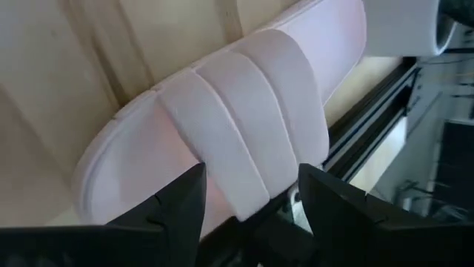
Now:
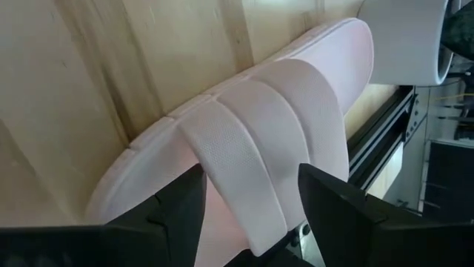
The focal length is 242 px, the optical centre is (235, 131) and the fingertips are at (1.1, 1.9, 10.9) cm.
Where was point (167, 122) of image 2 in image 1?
[149, 94]
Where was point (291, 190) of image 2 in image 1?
[271, 162]
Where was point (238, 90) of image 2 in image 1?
[218, 63]
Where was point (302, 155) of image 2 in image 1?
[280, 129]
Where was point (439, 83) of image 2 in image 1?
[439, 54]
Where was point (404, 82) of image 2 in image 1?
[402, 53]
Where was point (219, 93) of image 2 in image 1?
[198, 66]
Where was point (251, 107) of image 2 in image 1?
[229, 80]
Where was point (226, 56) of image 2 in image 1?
[213, 28]
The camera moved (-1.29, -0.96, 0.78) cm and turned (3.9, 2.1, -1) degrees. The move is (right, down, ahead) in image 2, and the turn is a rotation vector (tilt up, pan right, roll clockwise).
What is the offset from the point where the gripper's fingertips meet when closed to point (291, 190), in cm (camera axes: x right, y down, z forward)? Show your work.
In image 1: (271, 162)
Lens distortion: small
Without the rotation = (271, 162) rotated by (-3.9, -2.1, 1) degrees = (262, 179)
Shift in x = 262 - 291 = -29 px
Pixels from centre = 262 - 235 = 27 px
Depth = (focal length * move right - pixels from centre * move ahead) / shift = (242 * (-1.29) - 27 * 0.78) / (-29) = (-312.18 - 21.06) / (-29) = -333.24 / (-29) = 11.5 cm
Right of the camera = (x - centre x) * depth / focal length = (291 - 235) * 11.5 / 242 = 2.7 cm
Down from the camera = (y - centre y) * depth / focal length = (190 - 131) * 11.5 / 242 = 2.8 cm
From the fingertips = (right, down, depth) - fingertips = (2.7, 2.8, 11.5) - (1.1, 1.9, 10.9) = (1.6, 0.9, 0.6) cm
Would the fingertips close on that exact spot? maybe
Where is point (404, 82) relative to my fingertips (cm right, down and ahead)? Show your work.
In image 1: (402, 53)
Lens distortion: small
Without the rotation = (402, 53) rotated by (-3.9, -2.1, 1) degrees = (387, 75)
Shift in x = 387 - 404 = -17 px
Pixels from centre = 387 - 235 = 152 px
Depth = (focal length * move right - pixels from centre * move ahead) / shift = (242 * (-1.29) - 152 * 0.78) / (-17) = (-312.18 - 118.56) / (-17) = -430.74 / (-17) = 25.3 cm
Right of the camera ~ 17.8 cm
Down from the camera ~ -5.2 cm
From the fingertips = (right, down, depth) - fingertips = (17.8, -5.2, 25.3) - (1.1, 1.9, 10.9) = (16.7, -7.1, 14.4) cm
Would the fingertips close on that exact spot? no
